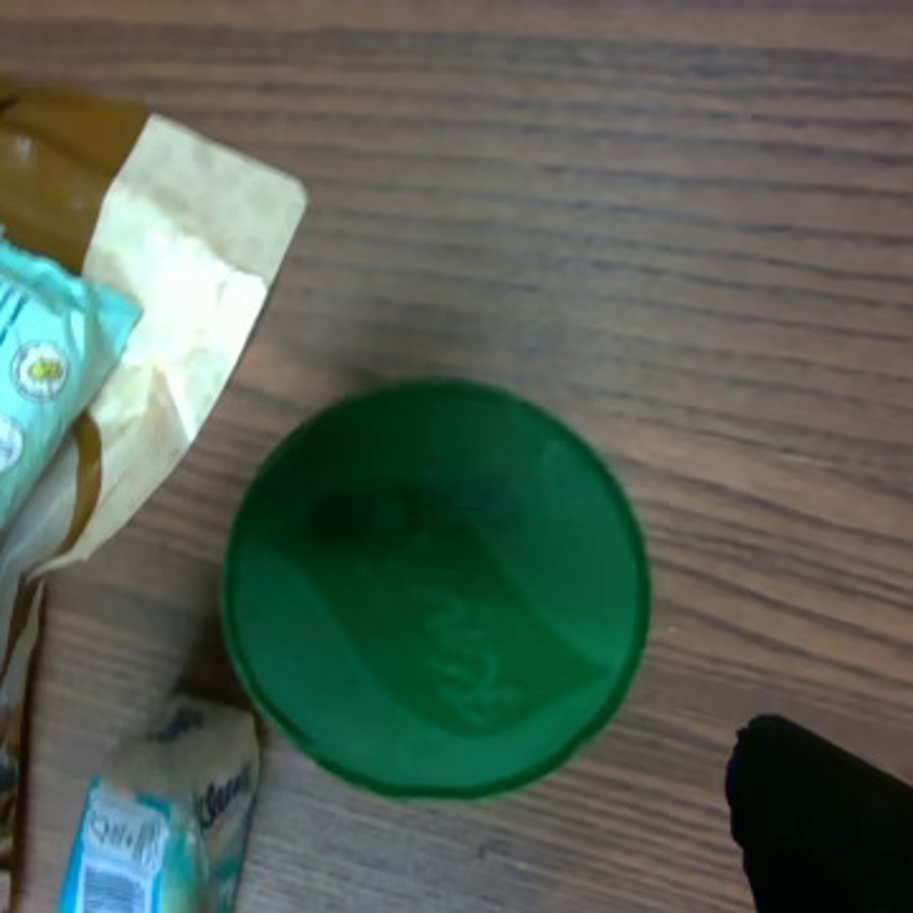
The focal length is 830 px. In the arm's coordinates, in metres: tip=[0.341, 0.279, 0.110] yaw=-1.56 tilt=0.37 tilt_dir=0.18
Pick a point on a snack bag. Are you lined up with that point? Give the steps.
Snack bag: pixel (161, 838)
Going straight down, the gripper lands at: (350, 665)
Error right in the image ≈ -0.039 m
Error up in the image ≈ -0.046 m
Image right, in the arm's axes = (cos(yaw), sin(yaw)) = (cos(-1.56), sin(-1.56)) = (0.011, -1.000)
Image up, in the arm's axes = (-sin(yaw), cos(yaw)) = (1.000, 0.011)
Move = error right × image right + error up × image up = -0.039 × (0.011, -1.000) + (-0.046) × (1.000, 0.011) = (-0.046, 0.038) m
Goal = tip + move = (0.341, 0.279) + (-0.046, 0.038) = (0.295, 0.317) m
Distance to move = √((-0.046)² + 0.038²) = 0.060 m
Lined up (within 0.02 m)? 0.060 ≥ 0.02, so no
